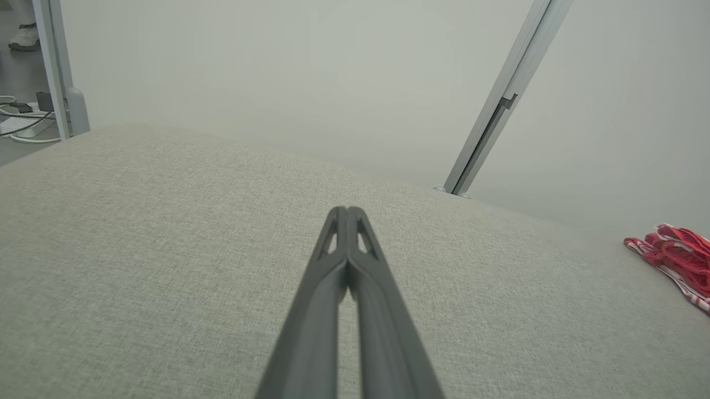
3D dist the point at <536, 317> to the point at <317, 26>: 62.7 cm
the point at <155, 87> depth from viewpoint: 69.8 cm
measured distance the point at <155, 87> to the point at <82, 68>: 19.4 cm
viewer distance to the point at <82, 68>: 68.9 cm
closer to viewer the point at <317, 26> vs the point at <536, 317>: the point at <536, 317>
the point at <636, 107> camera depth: 62.1 cm
